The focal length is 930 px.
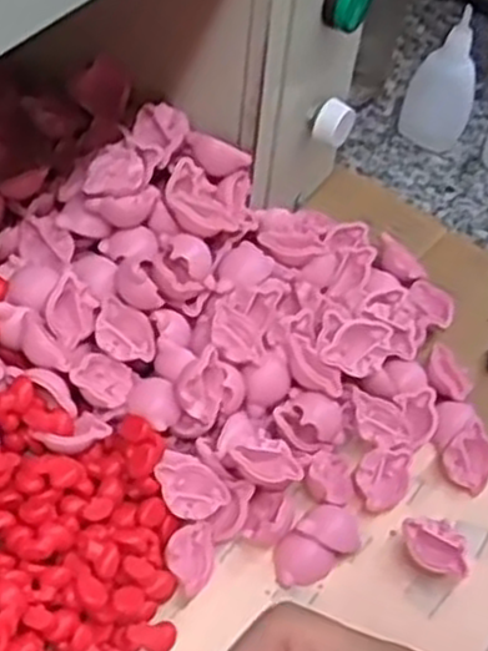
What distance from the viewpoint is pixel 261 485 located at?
0.45 m

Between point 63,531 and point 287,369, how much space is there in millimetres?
141

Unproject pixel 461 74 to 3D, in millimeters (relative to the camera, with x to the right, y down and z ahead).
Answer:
(138, -157, 635)

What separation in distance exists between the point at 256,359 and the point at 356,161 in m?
0.24

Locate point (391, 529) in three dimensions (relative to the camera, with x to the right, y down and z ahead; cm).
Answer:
(7.4, 10.3, 46.1)

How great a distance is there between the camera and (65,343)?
0.45 m

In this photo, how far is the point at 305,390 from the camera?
473mm

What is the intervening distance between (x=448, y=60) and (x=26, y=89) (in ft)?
0.88

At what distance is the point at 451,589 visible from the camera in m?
0.44

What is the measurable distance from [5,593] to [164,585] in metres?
0.07

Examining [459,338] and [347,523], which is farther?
[459,338]

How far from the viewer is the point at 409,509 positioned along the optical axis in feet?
1.52

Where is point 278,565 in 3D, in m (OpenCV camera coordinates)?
(0.017, 0.117, 0.442)

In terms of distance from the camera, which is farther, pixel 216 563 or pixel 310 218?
pixel 310 218

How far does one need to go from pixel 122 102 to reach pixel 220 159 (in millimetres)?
70

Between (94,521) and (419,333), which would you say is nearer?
(94,521)

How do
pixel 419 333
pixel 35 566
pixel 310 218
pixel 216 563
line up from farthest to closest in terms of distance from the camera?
pixel 310 218 > pixel 419 333 > pixel 216 563 > pixel 35 566

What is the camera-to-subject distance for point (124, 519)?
1.381 ft

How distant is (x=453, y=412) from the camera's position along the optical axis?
1.656ft

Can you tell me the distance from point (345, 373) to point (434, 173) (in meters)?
0.23

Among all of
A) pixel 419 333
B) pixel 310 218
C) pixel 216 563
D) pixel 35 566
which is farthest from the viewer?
pixel 310 218

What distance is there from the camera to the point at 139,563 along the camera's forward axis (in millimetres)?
408

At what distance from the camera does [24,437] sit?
1.437 ft
